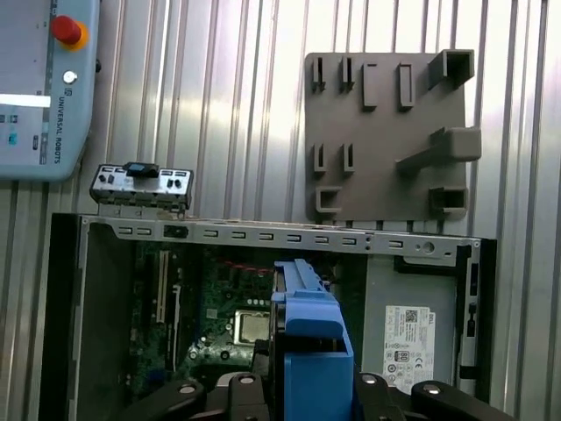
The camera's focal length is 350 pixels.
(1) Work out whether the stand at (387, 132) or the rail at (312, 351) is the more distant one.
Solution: stand
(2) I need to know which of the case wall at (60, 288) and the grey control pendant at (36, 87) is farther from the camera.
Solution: grey control pendant
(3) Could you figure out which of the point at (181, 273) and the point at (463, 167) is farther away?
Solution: point at (463, 167)
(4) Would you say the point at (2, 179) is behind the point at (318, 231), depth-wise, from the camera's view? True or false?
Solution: True.
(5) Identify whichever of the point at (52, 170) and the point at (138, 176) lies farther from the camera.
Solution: point at (52, 170)
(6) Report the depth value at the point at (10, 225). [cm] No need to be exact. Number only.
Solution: 45
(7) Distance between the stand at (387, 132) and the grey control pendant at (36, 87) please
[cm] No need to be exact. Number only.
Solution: 43
